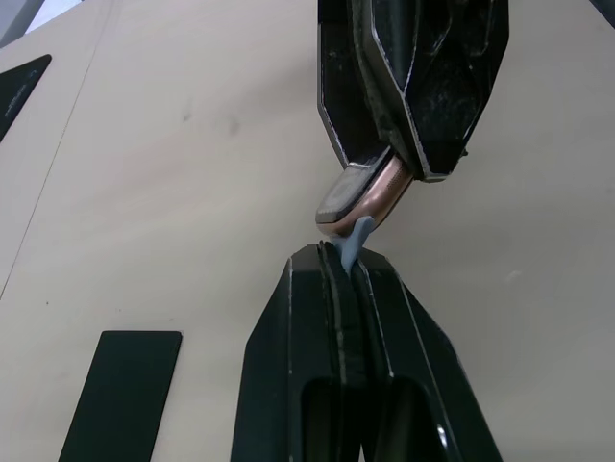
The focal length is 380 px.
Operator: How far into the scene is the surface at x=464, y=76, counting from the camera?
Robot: 71 mm
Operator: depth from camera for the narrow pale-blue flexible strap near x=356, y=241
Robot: 77 mm
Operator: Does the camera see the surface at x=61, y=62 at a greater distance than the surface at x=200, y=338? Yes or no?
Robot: Yes
